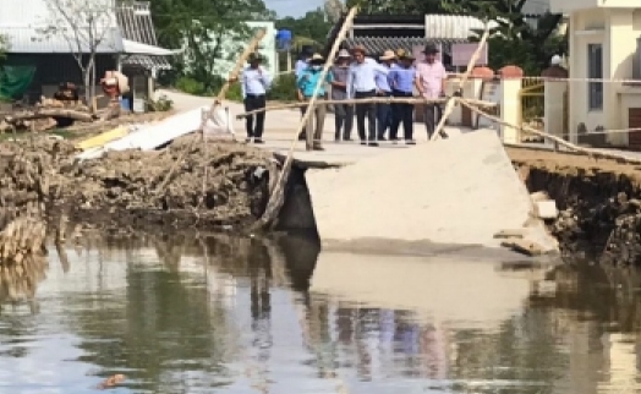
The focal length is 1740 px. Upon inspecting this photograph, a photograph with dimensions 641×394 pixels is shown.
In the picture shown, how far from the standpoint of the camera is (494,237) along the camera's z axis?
24.5 meters

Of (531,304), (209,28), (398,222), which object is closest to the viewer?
(531,304)

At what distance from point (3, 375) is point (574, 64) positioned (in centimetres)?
1740

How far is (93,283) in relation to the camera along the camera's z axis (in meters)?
23.2

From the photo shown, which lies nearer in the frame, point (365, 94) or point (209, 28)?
point (365, 94)

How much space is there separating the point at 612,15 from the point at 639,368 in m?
14.3

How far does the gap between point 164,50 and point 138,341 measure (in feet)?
124

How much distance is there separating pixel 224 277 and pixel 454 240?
3335 mm

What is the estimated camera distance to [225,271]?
24.6 meters

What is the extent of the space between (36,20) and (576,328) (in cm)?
3765

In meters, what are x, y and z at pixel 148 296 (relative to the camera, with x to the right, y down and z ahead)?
(-2.15, 1.25, 21.85)

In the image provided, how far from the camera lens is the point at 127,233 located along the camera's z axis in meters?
29.4

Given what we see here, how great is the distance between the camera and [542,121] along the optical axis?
31.6m

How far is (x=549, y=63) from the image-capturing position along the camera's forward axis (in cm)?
4359

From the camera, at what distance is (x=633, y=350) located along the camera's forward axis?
688 inches

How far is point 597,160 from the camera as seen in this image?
26.1 meters

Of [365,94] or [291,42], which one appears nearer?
[365,94]

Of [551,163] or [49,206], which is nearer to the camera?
[551,163]

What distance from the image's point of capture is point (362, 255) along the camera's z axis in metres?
25.1

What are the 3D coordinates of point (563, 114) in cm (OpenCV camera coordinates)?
(435, -148, 3100)

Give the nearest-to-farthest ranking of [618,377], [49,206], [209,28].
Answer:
[618,377], [49,206], [209,28]

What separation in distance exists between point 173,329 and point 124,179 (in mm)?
12033

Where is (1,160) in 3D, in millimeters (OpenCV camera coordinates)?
(-4886, -551, 26911)
